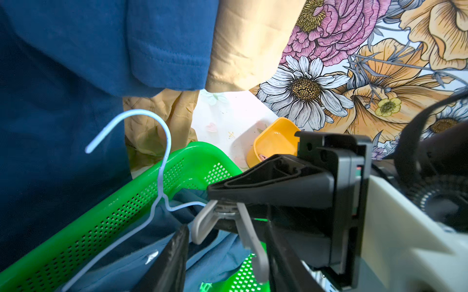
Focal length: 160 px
The navy t-shirt at [85, 53] gets reached by a sideways scan starting at the image centre if the scan goes which way, left or right? Format: JSON
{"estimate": "left"}
Suppose the photo fades out column by column, beginning on the right. Is the navy t-shirt at [85, 53] gone before the middle of the picture? Format: JSON
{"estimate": "no"}
